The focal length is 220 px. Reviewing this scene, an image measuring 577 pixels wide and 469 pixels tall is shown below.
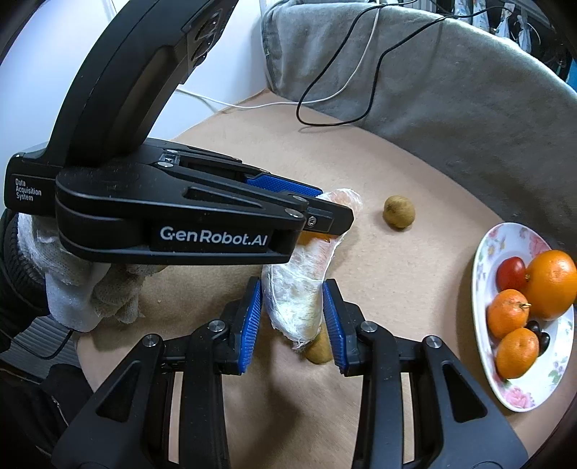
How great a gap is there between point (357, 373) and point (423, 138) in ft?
0.87

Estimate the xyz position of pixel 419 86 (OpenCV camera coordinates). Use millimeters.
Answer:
(146, -159, 180)

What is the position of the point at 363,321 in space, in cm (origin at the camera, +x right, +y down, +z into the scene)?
(2.8, 3.6, 7.7)

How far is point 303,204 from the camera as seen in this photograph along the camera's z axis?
88 mm

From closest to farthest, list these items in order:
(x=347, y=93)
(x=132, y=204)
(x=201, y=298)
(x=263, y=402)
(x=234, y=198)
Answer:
1. (x=132, y=204)
2. (x=234, y=198)
3. (x=263, y=402)
4. (x=201, y=298)
5. (x=347, y=93)

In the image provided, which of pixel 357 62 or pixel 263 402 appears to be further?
pixel 357 62

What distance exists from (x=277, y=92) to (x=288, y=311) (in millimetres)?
414

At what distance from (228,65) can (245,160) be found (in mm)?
216

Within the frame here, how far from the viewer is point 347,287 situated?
157mm

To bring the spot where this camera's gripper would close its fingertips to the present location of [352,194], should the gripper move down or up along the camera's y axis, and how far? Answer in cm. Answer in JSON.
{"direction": "up", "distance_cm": 5.9}

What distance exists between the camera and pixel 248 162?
0.26m

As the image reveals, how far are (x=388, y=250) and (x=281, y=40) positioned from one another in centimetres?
35.8

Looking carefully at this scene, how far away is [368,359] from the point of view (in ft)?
0.20

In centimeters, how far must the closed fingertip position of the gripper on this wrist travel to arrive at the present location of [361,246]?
7.8

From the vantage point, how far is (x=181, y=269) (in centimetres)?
17.5

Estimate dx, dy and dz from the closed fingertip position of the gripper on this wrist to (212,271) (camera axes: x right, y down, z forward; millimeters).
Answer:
(-65, -1, 44)

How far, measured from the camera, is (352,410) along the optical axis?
101 millimetres

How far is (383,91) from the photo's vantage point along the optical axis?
0.741 ft

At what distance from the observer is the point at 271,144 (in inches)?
10.95

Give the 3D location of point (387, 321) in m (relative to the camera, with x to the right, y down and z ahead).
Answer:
(0.069, 0.066, 0.137)

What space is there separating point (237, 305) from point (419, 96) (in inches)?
10.67

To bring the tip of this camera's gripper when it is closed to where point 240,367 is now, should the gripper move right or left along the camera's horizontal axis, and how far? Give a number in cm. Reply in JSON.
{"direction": "left", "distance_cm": 1.8}

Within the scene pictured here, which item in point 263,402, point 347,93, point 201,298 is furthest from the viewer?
point 347,93

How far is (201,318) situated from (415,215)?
20.8cm

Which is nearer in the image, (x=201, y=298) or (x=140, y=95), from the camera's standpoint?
(x=140, y=95)

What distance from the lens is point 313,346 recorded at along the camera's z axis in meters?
0.12
